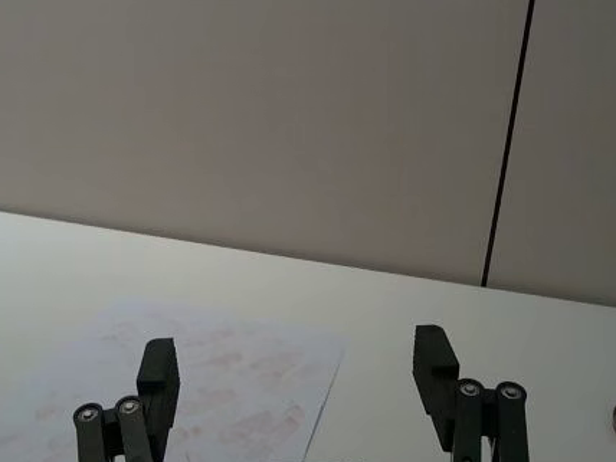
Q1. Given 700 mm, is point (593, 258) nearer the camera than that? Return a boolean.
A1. true

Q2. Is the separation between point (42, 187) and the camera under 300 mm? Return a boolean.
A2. false

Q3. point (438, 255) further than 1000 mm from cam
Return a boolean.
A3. false

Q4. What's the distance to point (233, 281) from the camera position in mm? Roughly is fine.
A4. 540

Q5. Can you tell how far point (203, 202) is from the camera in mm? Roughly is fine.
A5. 589

